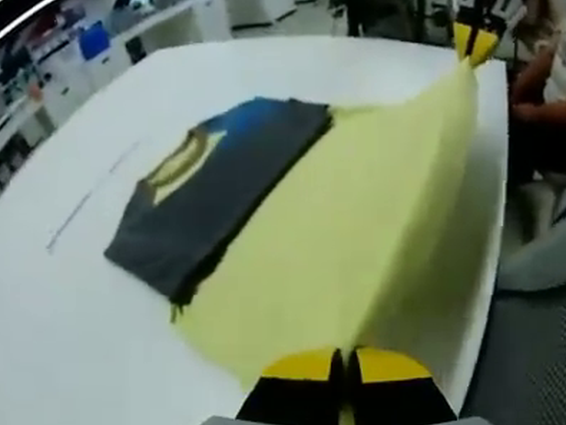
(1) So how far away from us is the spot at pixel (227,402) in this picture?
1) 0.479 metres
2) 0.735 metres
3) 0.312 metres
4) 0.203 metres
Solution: 4) 0.203 metres
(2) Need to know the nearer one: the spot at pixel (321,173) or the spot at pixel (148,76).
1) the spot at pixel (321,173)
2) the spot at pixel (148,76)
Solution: 1) the spot at pixel (321,173)
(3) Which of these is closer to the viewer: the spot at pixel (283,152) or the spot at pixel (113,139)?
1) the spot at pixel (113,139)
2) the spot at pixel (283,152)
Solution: 2) the spot at pixel (283,152)
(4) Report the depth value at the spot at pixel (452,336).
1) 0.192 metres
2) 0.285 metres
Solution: 1) 0.192 metres
